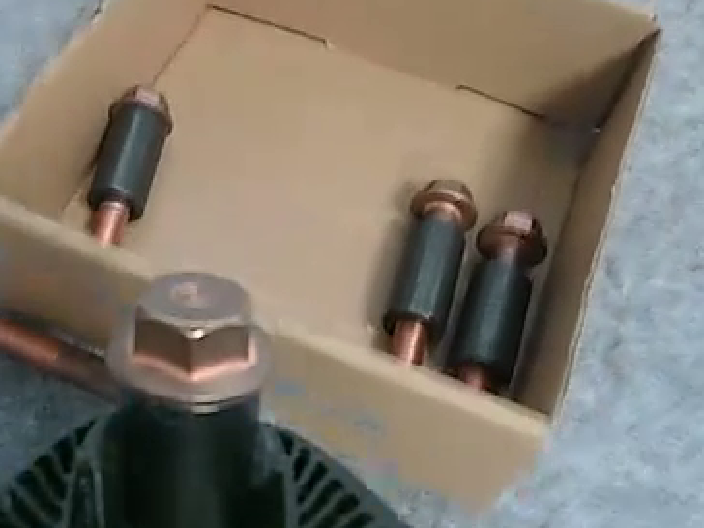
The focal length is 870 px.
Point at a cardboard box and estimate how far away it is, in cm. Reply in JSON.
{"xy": [339, 64], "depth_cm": 32.1}
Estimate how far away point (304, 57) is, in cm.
32.2
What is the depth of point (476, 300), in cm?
25.0
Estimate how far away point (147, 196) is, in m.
0.272
